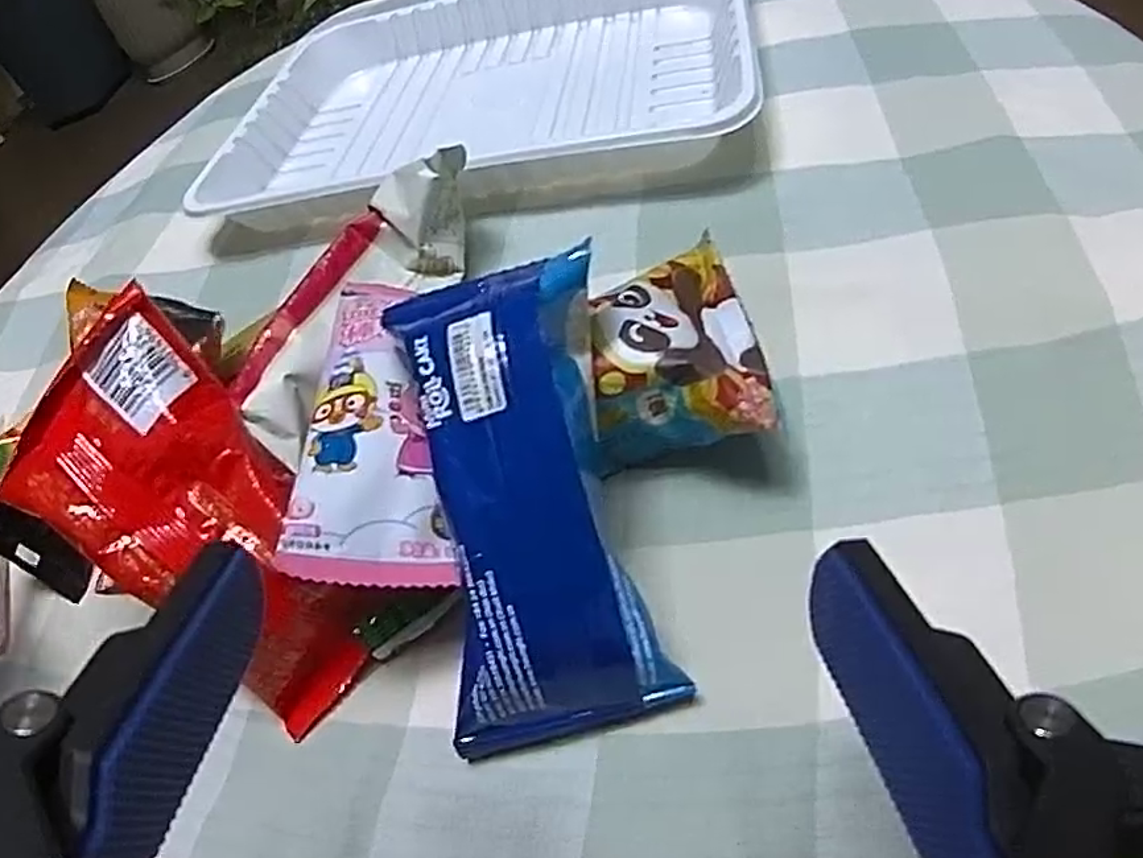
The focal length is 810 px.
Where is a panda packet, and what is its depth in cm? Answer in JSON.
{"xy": [680, 374], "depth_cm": 19.9}
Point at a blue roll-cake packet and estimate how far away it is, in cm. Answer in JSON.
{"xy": [564, 654], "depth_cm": 16.3}
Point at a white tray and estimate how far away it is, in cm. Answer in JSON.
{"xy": [599, 75], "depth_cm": 39.3}
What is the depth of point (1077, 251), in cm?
22.5
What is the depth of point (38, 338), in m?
0.38
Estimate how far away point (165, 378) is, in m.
0.19
